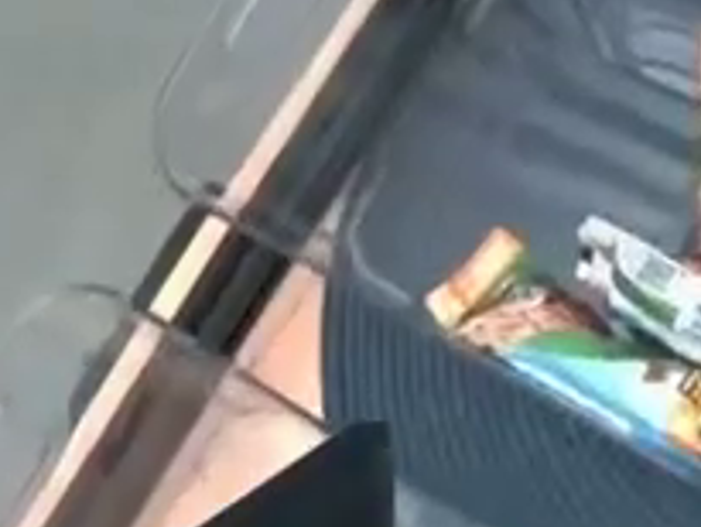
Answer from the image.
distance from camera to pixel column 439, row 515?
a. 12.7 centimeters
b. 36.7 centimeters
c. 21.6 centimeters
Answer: b
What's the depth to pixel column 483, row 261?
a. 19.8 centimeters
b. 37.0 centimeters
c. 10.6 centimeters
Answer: b
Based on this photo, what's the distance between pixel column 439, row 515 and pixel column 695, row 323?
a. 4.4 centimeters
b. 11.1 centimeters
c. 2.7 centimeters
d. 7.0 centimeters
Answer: b
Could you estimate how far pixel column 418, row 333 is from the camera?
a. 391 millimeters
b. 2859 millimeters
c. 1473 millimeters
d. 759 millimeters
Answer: a
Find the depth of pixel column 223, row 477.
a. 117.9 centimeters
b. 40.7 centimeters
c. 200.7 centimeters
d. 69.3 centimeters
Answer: b
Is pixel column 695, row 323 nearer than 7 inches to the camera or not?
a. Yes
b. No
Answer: b
